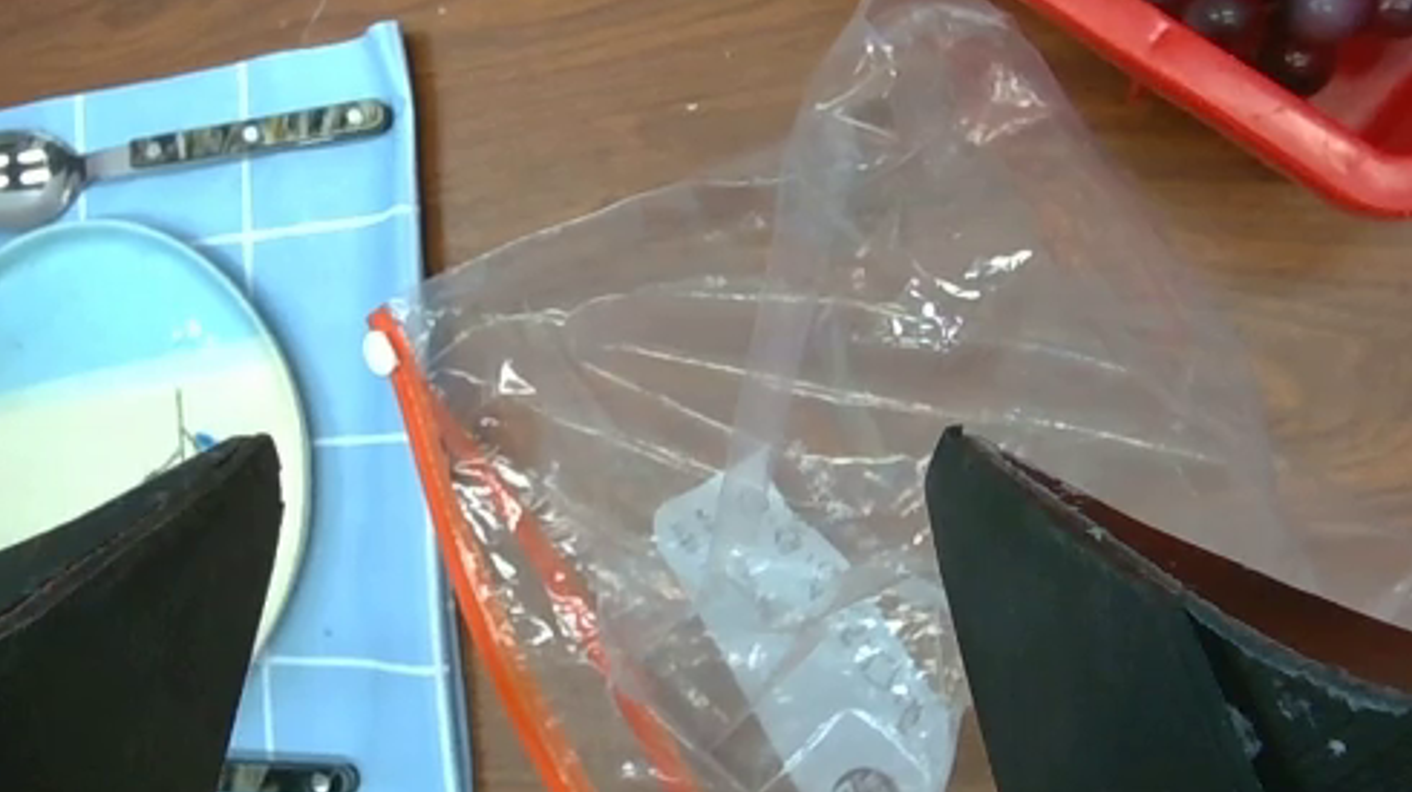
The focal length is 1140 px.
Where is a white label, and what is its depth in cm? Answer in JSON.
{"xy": [860, 732], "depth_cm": 35.5}
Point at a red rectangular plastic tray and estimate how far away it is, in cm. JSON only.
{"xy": [1404, 156], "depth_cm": 25.2}
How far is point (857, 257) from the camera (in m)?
0.369
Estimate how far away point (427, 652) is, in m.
0.404
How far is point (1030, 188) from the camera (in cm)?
35.2
